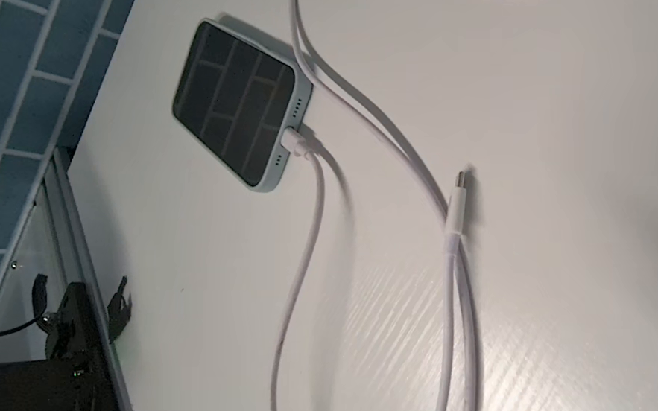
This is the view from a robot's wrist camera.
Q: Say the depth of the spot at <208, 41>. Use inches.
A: 14.5 in
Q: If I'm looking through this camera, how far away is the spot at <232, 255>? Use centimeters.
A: 32.5 cm
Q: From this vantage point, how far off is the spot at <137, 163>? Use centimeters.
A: 45.8 cm
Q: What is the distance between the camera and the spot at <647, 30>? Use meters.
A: 0.146 m
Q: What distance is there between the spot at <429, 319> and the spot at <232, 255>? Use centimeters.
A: 15.6 cm
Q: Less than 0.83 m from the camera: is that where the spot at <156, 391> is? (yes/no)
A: yes
